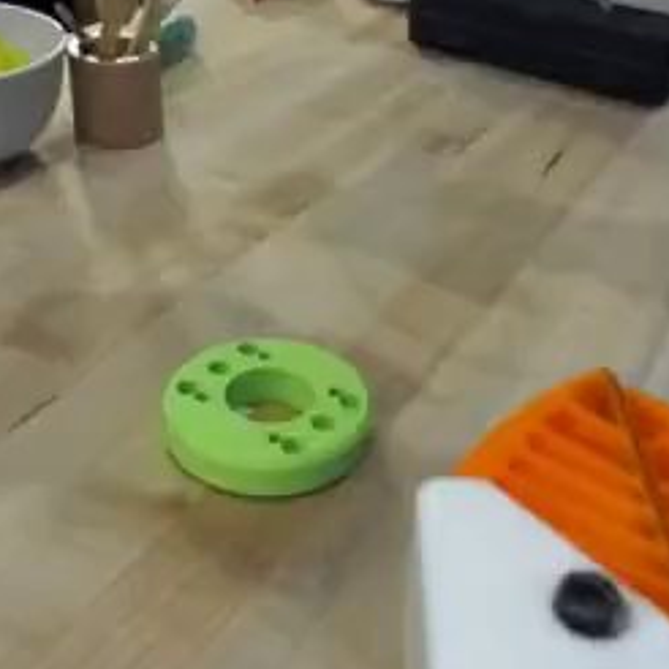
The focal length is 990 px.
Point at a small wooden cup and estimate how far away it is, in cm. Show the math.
Position in the image: (115, 85)
Opposite edges: (72, 92), (161, 92)
Size in pixels = 161 − 72 = 89 px
True size ≈ 5.6 cm
Depth = focal length × true size ÷ size in pixels = 990 × 5.6 ÷ 89 = 62.3 cm
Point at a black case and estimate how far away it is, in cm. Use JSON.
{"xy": [624, 53], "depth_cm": 76.6}
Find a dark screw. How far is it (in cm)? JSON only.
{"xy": [591, 618], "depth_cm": 11.5}
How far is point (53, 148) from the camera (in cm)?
64.5
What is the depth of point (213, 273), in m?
0.535
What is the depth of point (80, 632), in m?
0.342
